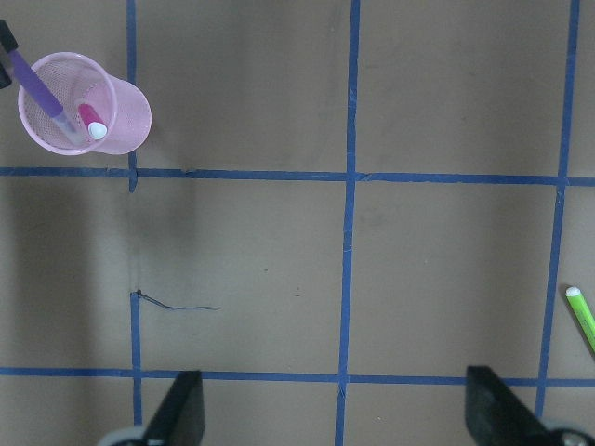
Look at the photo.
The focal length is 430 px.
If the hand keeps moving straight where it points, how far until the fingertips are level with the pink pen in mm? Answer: 225
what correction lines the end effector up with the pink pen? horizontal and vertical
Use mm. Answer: 187 left, then 117 up
